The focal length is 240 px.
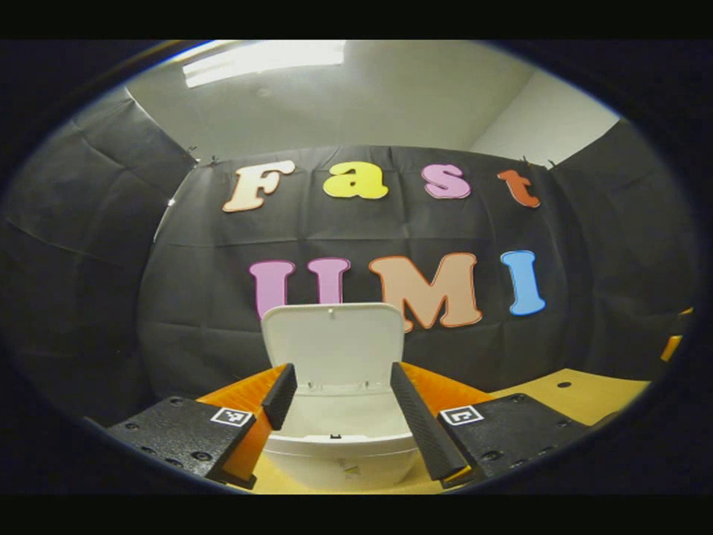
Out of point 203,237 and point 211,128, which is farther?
point 211,128

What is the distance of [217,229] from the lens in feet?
2.441

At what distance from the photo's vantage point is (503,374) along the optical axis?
622 millimetres

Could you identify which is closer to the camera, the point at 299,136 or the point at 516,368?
the point at 516,368

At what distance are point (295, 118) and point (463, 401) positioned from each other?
6.858 ft

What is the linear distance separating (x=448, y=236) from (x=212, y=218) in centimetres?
86.3

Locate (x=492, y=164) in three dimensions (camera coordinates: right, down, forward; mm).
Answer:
(634, -536, 847)

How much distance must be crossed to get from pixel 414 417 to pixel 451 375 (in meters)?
0.694

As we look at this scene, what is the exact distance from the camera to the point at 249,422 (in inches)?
2.57

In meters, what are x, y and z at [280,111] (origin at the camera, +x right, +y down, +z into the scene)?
(-0.582, -1.416, 1.389)

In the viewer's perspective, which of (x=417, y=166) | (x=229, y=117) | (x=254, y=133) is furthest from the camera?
(x=254, y=133)

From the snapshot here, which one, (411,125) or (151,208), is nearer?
(151,208)

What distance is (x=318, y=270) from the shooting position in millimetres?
705

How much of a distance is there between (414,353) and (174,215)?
3.516 feet

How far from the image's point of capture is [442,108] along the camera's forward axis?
4.782 feet

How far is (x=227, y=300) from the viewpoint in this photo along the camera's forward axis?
0.668m

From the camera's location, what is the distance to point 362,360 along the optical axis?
1.064ft

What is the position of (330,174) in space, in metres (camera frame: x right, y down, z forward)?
(-0.096, -0.406, 0.837)

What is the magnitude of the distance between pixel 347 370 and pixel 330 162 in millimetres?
882

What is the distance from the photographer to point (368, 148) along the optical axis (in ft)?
3.029

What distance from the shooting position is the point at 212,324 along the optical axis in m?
0.639

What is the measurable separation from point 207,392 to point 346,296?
0.632 m

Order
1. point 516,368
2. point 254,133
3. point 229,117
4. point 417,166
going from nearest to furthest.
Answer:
point 516,368, point 417,166, point 229,117, point 254,133
